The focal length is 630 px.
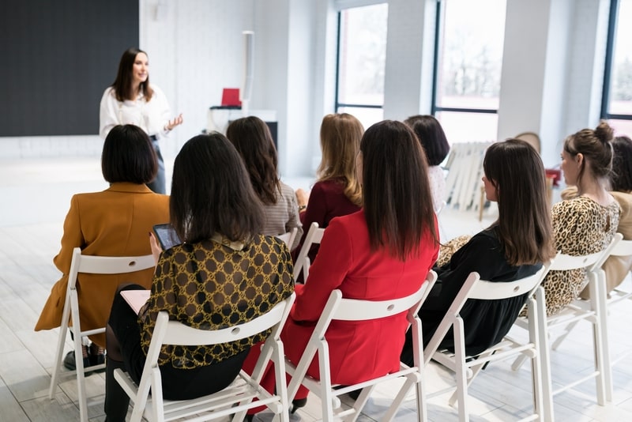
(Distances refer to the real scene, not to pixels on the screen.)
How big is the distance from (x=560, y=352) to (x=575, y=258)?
1.09 metres

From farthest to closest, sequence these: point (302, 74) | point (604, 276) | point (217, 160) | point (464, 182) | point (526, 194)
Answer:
point (302, 74), point (464, 182), point (604, 276), point (526, 194), point (217, 160)

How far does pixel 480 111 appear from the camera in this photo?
25.5 feet

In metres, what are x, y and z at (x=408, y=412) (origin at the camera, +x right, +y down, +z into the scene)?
(0.38, 0.84, 2.60)

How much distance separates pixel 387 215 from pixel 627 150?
164 cm

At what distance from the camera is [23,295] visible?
13.0ft

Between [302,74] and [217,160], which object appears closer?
[217,160]

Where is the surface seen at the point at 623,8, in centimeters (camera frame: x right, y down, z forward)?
(308, -203, 627)

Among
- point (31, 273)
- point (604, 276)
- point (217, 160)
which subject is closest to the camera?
point (217, 160)

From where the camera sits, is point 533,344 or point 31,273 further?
point 31,273

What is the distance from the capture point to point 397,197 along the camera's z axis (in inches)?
72.9

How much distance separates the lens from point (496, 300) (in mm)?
2221

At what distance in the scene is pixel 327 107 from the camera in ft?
32.1

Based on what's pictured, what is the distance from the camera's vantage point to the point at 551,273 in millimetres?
2545

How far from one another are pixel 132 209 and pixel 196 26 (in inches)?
299

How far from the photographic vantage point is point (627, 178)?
2.91 metres

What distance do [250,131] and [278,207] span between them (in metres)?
0.36

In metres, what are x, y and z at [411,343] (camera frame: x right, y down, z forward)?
(0.35, 0.48, 2.27)

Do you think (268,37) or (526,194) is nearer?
(526,194)

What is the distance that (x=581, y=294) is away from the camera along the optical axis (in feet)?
9.53

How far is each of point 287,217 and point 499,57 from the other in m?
5.62

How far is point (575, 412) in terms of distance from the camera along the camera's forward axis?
8.70 feet

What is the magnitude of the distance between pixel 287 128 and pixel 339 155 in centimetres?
696
